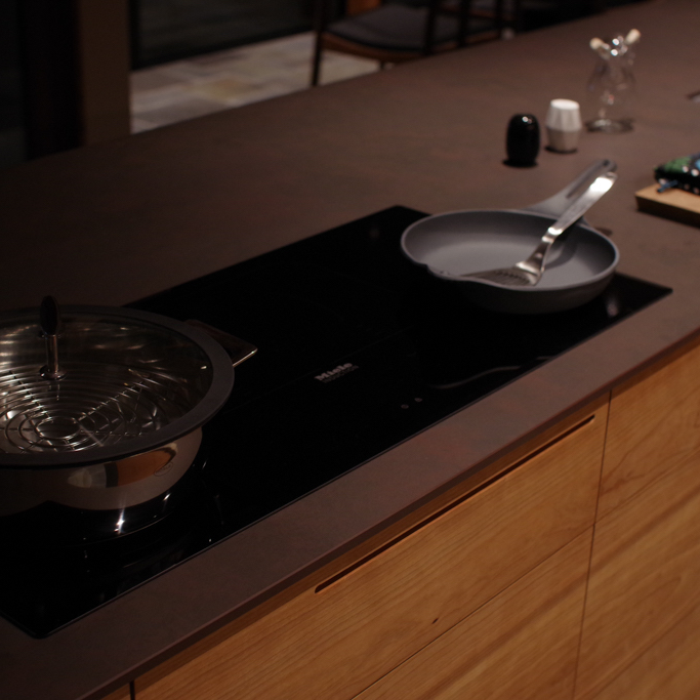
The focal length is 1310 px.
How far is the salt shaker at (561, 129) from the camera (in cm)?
209.3
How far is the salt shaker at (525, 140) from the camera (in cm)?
202.1
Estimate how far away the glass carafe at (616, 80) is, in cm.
219.1
